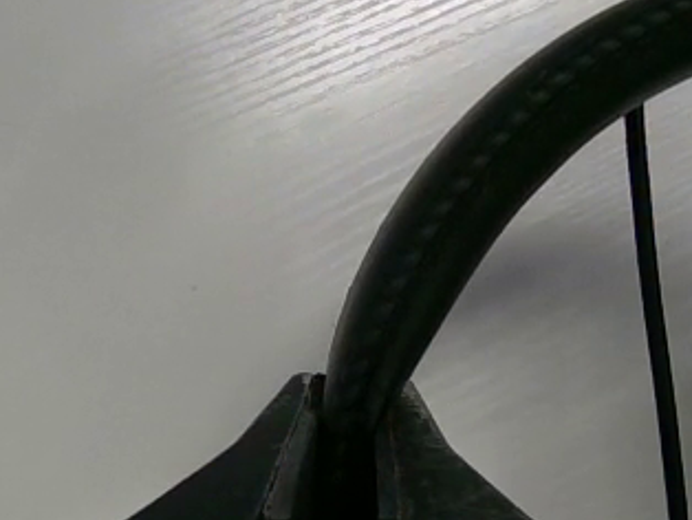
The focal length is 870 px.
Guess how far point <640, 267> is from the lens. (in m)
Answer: Approx. 0.23 m
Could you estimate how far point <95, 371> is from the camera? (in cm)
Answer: Approx. 22 cm
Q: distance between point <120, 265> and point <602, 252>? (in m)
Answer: Approx. 0.12 m
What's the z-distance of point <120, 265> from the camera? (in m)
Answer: Approx. 0.22 m
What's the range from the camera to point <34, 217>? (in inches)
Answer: Approx. 9 in
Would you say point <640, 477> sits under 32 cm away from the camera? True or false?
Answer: True
